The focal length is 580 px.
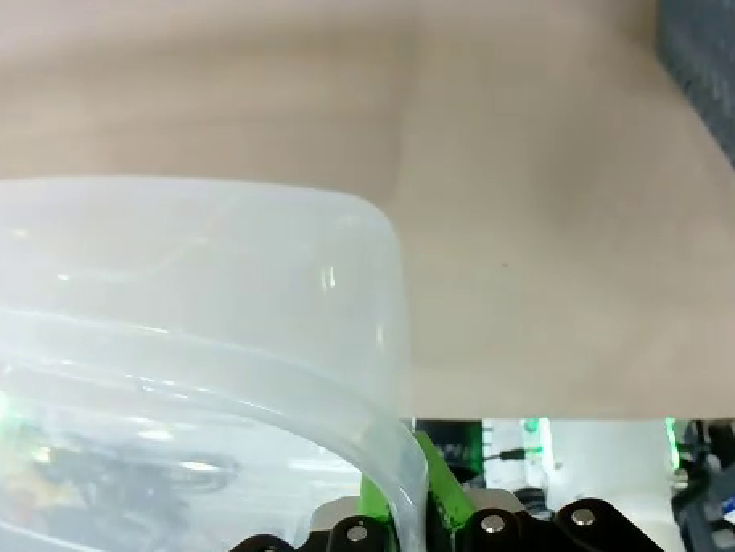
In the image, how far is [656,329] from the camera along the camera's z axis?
354mm

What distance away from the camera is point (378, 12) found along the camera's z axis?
0.26 meters

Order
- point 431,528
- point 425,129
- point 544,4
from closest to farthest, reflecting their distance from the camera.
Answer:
point 431,528 < point 544,4 < point 425,129

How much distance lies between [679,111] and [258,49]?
21.5cm

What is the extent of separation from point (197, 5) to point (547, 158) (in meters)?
0.20

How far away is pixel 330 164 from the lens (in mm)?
309

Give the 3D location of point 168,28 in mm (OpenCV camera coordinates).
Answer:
(-102, -127, 269)

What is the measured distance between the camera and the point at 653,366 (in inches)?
14.77

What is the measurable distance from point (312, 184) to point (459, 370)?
168mm

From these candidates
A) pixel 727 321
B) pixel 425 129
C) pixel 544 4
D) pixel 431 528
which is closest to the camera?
pixel 431 528

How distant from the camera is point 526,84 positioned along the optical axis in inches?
10.61

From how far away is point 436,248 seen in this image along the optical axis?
0.34 metres

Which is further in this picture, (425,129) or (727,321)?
(727,321)

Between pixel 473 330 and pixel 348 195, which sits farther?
pixel 473 330

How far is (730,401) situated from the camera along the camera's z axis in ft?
1.29

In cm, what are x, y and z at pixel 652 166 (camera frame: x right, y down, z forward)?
(15.2, -6.2, 28.5)

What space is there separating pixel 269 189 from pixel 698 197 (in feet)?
0.79

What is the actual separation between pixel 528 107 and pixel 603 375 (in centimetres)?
20.9

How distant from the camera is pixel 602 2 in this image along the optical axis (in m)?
0.24

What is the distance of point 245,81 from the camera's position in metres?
0.28

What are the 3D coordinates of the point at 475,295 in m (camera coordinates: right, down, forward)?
(0.066, 0.011, 0.354)

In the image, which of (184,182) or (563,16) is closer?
(563,16)

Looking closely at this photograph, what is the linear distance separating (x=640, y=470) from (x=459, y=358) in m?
0.26
